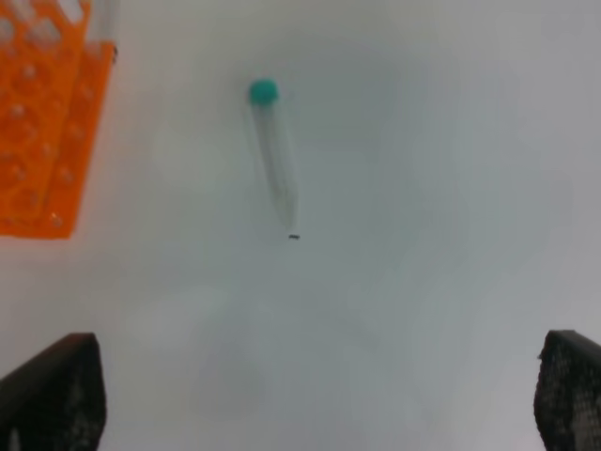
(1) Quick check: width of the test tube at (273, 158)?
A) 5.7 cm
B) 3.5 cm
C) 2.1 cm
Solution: C)
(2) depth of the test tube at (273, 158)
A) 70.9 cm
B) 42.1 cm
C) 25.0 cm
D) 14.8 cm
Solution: B)
